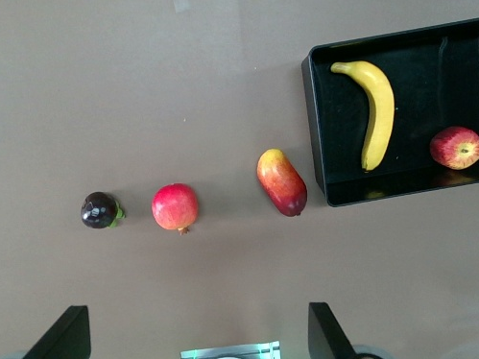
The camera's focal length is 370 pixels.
Q: When the small dark fruit located at [100, 210] is moved to the red apple, is the motion up or down in the image?
A: up
Q: From the viewpoint of the camera, is the red-yellow mango-like fruit located at [282, 181] to the right or left of the red pomegranate?
A: right
Q: In this image, would the black box located at [319, 129] be right or left of the red apple?
A: left
Q: Moving the red pomegranate horizontally to reach the yellow banana: right or left?
A: right
Q: For reaching the red apple, does the red pomegranate go up or down in the picture?
A: up
